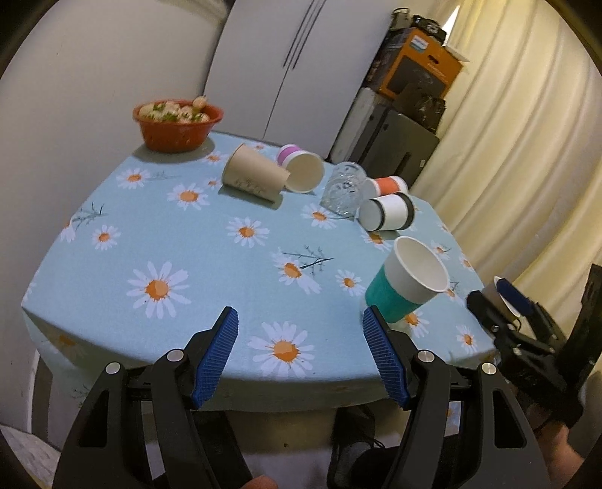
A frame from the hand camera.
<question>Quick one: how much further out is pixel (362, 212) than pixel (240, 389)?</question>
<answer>21 centimetres</answer>
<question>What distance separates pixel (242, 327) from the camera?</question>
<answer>20 centimetres</answer>
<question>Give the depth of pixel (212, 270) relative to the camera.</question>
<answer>23 centimetres</answer>
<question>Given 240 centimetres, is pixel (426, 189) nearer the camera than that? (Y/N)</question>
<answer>Y</answer>
